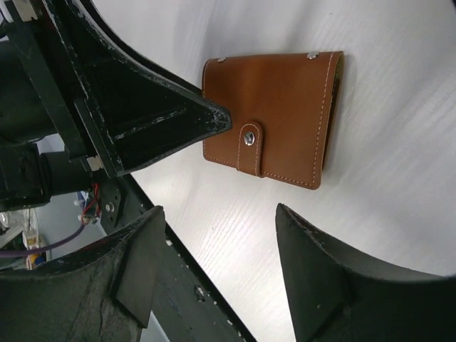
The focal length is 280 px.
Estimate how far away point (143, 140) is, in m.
0.168
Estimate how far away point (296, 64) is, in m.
0.167
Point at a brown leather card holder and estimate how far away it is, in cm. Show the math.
Position in the image: (279, 97)
Edges: (253, 175), (276, 54)
Size in the image = sqrt((276 - 253)^2 + (175 - 54)^2) = 123 px
Real size: about 8.1 cm
Distance from the camera = focal length * real size / size in the image = 280 * 8.1 / 123 = 18.4 cm
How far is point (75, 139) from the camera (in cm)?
15.5
